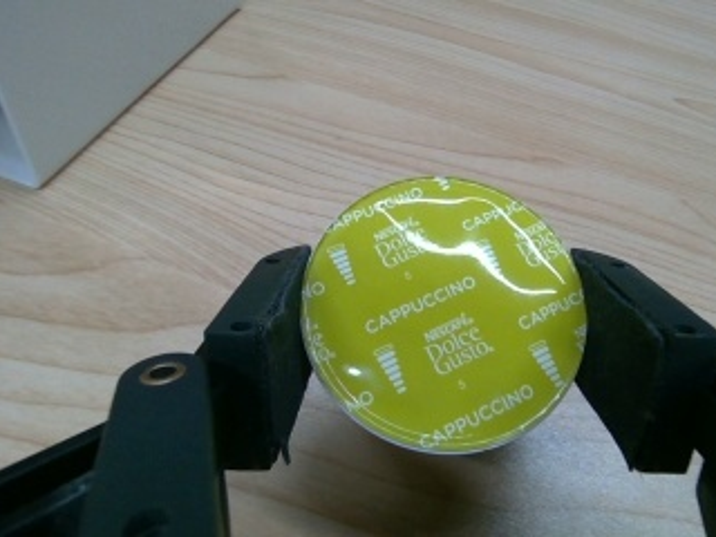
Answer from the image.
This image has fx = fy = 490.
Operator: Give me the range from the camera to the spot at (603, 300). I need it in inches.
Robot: 3.1 inches
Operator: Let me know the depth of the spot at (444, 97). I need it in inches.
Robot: 7.7 inches
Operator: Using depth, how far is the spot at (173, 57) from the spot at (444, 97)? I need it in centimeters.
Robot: 10.9 centimeters
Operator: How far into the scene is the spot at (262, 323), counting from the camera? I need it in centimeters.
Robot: 7.1 centimeters
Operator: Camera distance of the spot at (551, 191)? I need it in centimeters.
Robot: 16.8 centimeters
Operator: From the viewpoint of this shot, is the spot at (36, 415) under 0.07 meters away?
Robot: no
